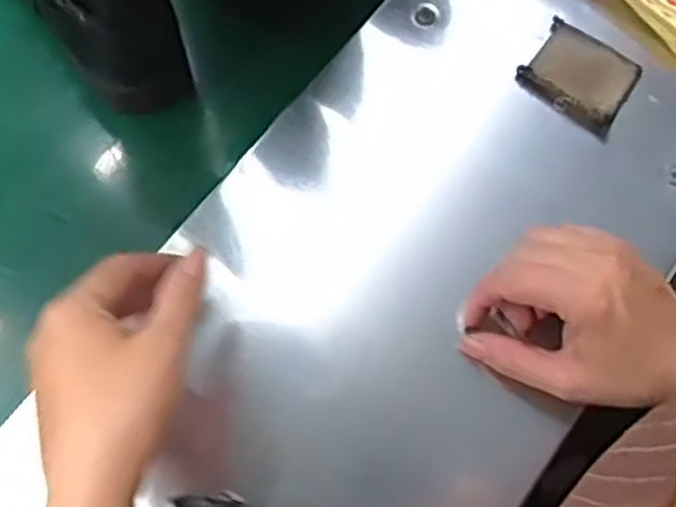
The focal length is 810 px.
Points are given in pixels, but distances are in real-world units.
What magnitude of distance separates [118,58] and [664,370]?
13.67 inches

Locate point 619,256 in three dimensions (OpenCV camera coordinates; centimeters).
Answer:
(14.5, 0.1, 41.2)

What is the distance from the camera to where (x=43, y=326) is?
35.0 cm

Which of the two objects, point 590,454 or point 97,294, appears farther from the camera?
point 590,454

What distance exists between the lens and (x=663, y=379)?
1.323ft

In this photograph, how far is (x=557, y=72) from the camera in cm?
49.5

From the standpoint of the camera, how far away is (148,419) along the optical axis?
0.326m

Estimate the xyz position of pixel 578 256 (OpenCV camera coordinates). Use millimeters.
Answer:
(125, 1, 415)

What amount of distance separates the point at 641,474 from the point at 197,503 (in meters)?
0.187

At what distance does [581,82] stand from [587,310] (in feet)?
0.539

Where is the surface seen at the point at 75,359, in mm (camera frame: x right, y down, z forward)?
(-108, 43, 335)

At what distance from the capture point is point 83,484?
31.1cm

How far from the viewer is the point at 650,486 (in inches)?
11.48

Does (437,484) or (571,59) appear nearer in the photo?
(571,59)

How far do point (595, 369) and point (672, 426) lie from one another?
0.112m

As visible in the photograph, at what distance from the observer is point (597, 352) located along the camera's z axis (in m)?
0.413

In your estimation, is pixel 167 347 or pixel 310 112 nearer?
pixel 167 347

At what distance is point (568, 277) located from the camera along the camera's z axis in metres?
0.408

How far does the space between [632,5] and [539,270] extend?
0.213m

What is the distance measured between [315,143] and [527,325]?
36.2 centimetres

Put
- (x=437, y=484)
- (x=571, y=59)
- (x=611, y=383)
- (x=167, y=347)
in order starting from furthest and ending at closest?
(x=437, y=484) → (x=571, y=59) → (x=611, y=383) → (x=167, y=347)

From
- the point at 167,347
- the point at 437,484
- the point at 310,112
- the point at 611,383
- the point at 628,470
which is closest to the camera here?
the point at 628,470

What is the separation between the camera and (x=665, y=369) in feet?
1.328
